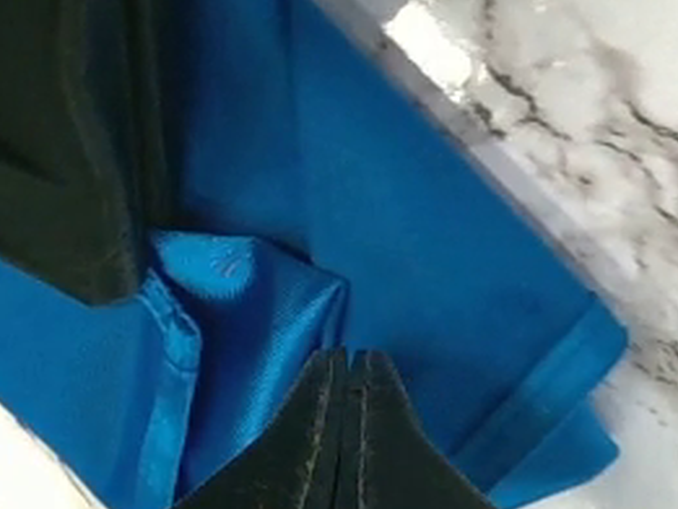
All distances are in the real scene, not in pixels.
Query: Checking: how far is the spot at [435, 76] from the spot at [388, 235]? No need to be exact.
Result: Looks like 1 in.
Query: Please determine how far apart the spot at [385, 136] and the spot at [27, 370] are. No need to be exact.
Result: About 4 in.
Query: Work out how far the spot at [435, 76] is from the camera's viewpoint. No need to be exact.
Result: 6 in.
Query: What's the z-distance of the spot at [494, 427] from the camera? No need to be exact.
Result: About 6 in from the camera.
